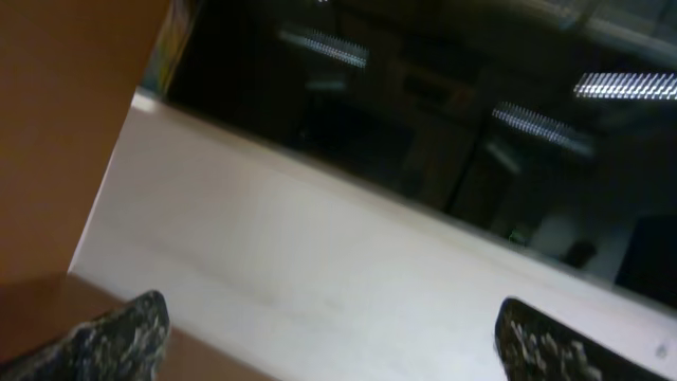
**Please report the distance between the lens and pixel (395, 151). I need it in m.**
approx. 1.607m

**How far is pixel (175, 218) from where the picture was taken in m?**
approx. 0.671m

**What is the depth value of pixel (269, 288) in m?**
approx. 0.645m

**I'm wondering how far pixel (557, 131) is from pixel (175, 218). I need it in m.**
approx. 1.607m

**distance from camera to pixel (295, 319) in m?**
approx. 0.637m

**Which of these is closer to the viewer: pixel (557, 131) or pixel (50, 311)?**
pixel (50, 311)

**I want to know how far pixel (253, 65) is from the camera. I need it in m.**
approx. 1.390m

